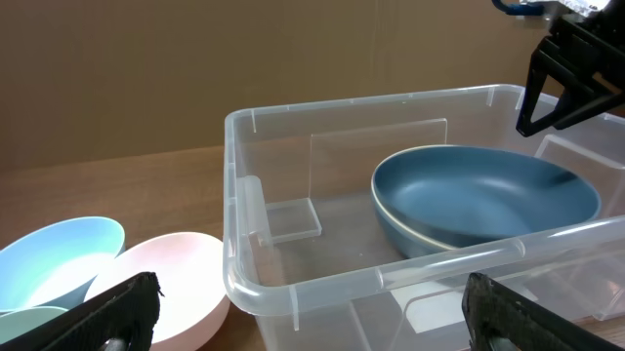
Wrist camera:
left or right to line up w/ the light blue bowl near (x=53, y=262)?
It's left for the light blue bowl near (x=53, y=262).
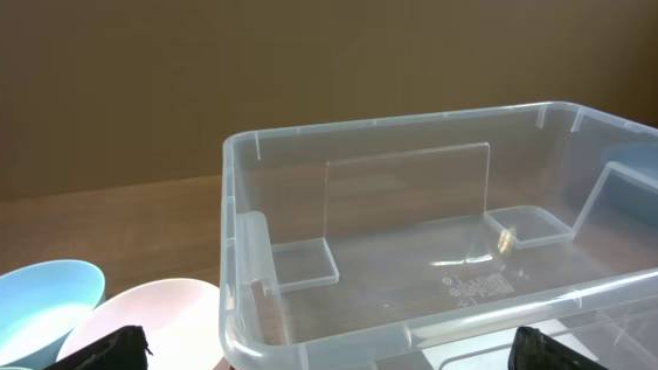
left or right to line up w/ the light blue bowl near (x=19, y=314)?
It's left for the light blue bowl near (x=19, y=314).
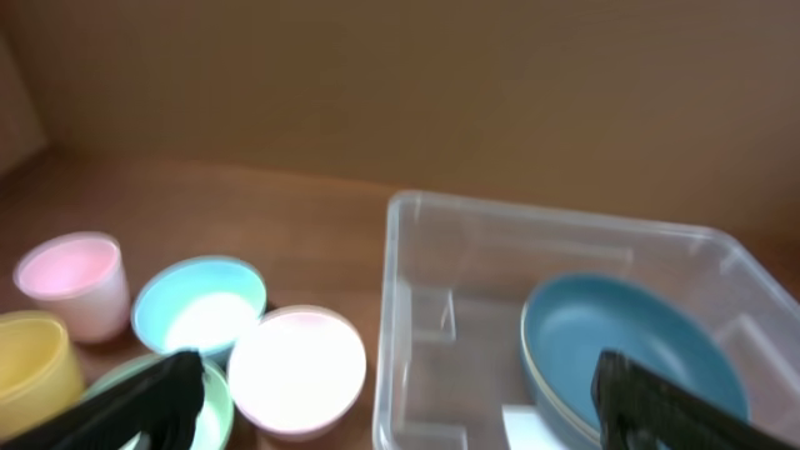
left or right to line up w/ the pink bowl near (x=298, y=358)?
It's left for the pink bowl near (x=298, y=358).
